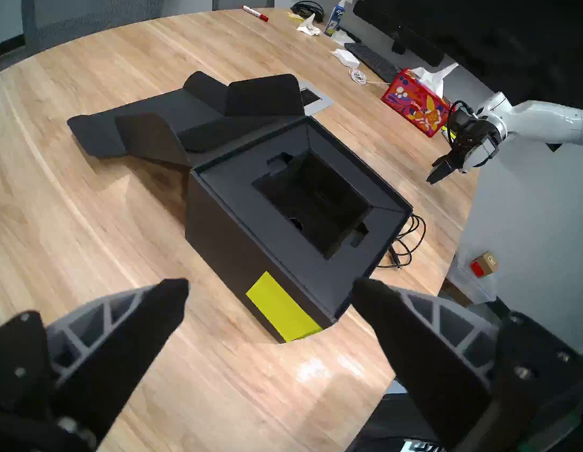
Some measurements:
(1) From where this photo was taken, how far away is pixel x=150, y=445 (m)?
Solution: About 0.242 m.
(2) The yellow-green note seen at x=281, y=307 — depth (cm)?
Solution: About 27.8 cm.
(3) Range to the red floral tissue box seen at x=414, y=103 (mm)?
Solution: About 854 mm.
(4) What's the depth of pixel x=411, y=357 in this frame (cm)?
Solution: About 7.7 cm.
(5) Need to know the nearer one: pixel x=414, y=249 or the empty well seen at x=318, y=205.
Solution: The empty well seen at x=318, y=205.
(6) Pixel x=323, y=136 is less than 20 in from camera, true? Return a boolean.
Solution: True
